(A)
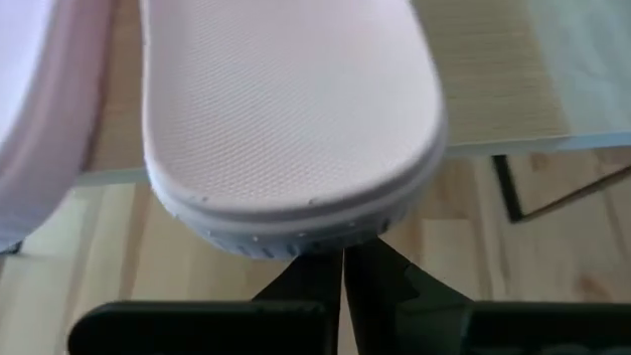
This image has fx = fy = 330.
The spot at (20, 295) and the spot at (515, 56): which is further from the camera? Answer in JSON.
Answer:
{"estimate": "spot at (20, 295)"}
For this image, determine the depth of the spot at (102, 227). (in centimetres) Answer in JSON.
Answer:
{"estimate_cm": 26.7}
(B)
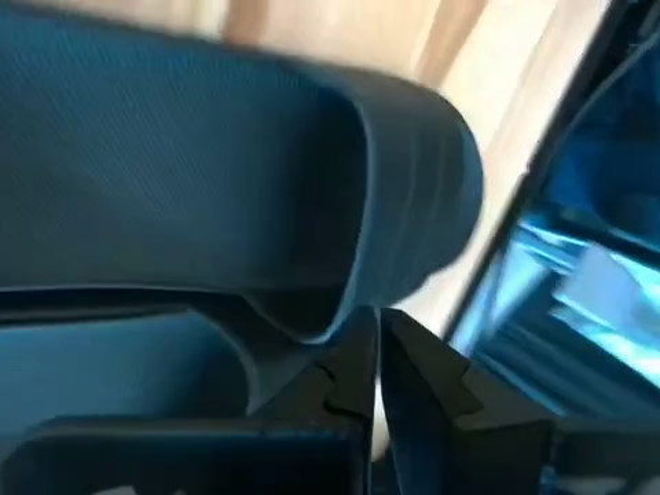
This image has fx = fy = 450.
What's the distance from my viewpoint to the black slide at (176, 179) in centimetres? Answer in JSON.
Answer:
{"estimate_cm": 14.7}
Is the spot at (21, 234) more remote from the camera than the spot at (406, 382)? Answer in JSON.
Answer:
{"estimate": true}
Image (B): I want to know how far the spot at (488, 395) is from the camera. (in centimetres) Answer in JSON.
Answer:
{"estimate_cm": 6.3}
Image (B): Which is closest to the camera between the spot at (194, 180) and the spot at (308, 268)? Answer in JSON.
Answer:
{"estimate": "spot at (194, 180)"}
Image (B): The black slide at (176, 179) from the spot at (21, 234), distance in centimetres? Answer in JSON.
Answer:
{"estimate_cm": 4.6}
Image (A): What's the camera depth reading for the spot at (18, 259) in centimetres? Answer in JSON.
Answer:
{"estimate_cm": 26.4}
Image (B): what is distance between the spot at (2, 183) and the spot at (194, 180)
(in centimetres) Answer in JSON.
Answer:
{"estimate_cm": 5.2}
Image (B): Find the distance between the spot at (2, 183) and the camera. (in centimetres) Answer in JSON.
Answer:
{"estimate_cm": 12.3}
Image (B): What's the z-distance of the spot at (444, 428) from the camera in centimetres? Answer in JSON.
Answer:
{"estimate_cm": 6.0}
